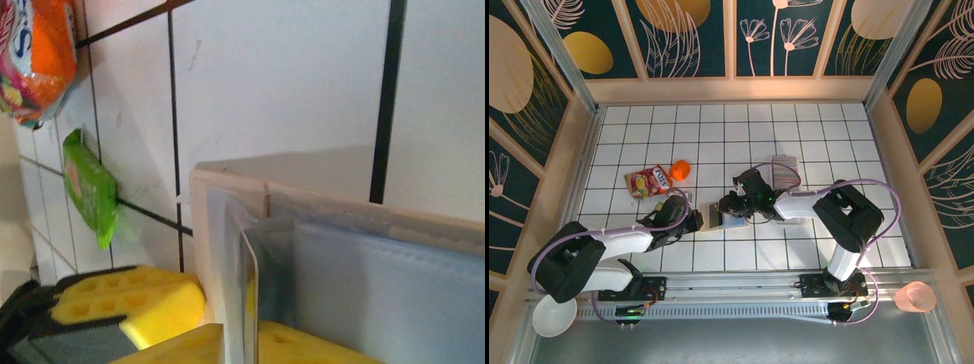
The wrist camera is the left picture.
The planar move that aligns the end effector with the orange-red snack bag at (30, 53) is 119 millimeters left and 67 millimeters up.
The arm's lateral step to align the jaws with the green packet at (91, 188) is 92 millimeters left.
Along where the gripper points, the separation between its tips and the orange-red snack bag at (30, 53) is 151 millimeters.
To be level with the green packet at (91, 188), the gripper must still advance 136 millimeters.
